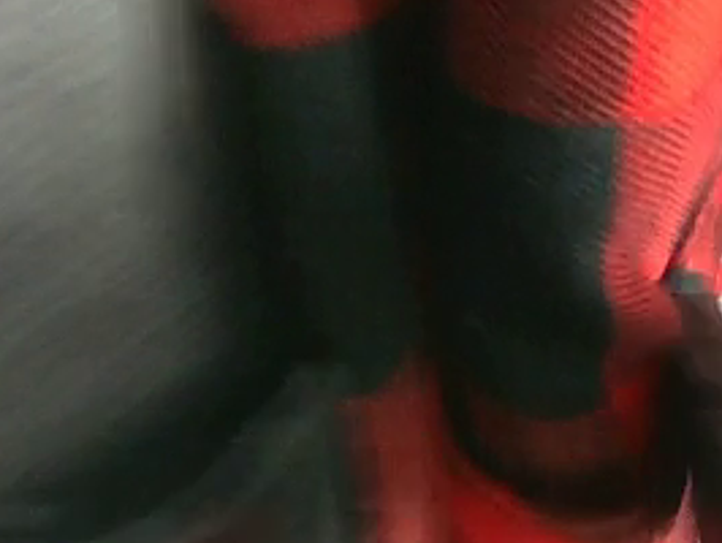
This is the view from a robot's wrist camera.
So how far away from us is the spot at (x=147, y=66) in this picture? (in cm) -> 9.9
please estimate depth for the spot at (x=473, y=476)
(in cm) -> 12.9
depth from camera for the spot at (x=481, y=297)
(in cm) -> 11.2
